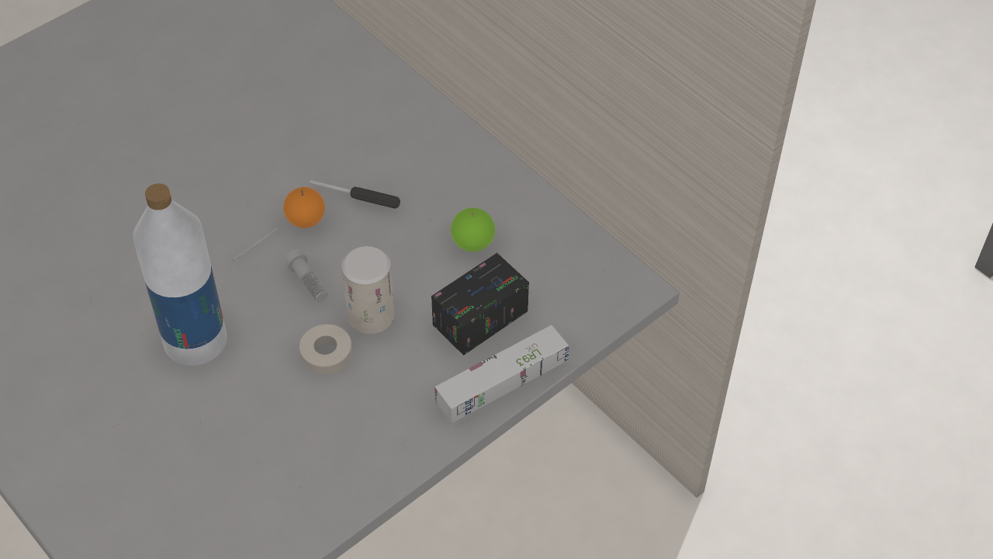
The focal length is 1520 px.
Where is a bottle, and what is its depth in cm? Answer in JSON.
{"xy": [179, 279], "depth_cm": 193.8}
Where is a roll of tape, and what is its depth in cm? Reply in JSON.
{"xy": [331, 359], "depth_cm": 207.1}
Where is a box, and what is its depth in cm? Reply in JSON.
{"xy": [501, 373], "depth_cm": 203.6}
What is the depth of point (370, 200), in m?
2.258
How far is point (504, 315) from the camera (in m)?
2.106
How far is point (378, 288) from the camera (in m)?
2.041
